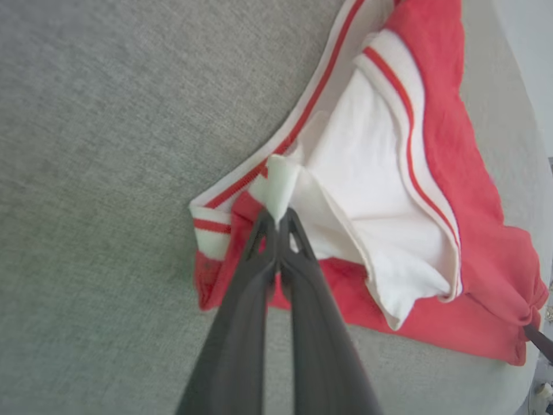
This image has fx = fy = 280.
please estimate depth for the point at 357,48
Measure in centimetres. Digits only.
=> 14.0
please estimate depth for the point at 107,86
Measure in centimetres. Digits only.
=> 8.4
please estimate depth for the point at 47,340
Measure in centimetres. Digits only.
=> 8.6
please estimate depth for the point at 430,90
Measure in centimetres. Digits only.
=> 15.0
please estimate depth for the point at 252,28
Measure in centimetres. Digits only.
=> 10.8
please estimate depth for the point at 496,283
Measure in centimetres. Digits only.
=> 24.6
